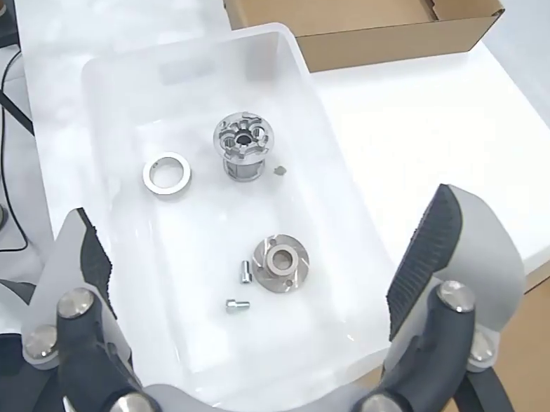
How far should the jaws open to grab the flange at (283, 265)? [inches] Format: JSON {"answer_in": 2.2}
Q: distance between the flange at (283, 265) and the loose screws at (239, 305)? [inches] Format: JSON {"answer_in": 2.2}
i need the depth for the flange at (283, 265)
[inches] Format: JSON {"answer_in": 12.8}
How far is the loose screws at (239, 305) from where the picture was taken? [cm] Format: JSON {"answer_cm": 30.7}
